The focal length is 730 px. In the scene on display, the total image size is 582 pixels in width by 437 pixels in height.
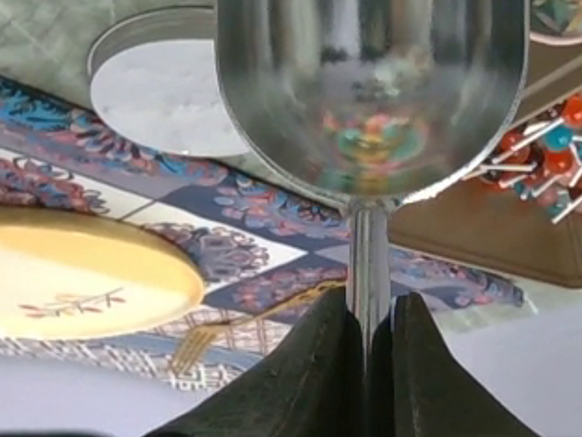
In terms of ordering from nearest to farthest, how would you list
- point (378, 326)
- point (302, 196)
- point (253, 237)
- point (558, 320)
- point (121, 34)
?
1. point (378, 326)
2. point (121, 34)
3. point (302, 196)
4. point (253, 237)
5. point (558, 320)

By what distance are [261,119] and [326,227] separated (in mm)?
296

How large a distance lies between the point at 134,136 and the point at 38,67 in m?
0.04

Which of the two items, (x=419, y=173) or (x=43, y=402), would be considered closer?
(x=419, y=173)

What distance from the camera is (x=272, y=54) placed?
0.420ft

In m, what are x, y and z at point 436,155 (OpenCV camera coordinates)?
(0.025, -0.011, 0.124)

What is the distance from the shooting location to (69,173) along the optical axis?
362mm

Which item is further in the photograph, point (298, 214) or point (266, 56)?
point (298, 214)

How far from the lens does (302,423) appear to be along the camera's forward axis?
0.08 m

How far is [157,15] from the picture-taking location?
0.26 meters

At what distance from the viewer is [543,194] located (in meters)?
0.37

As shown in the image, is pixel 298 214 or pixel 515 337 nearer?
pixel 298 214

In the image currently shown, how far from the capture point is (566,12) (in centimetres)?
19.6

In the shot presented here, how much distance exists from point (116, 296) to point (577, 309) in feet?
1.30

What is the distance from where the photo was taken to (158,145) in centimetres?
31.9

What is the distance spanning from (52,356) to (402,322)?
612 mm

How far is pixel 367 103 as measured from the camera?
4.83 inches

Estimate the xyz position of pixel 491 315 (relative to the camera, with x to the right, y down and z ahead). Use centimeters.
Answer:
(17.7, 8.6, 63.2)

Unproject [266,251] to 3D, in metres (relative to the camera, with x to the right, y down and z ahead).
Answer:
(-0.014, 0.021, 0.462)

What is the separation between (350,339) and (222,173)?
0.26 metres

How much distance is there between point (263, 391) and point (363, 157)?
5.1 centimetres

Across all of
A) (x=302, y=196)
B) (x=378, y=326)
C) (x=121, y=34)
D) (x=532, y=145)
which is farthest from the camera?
(x=302, y=196)

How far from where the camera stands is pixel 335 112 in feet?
0.41
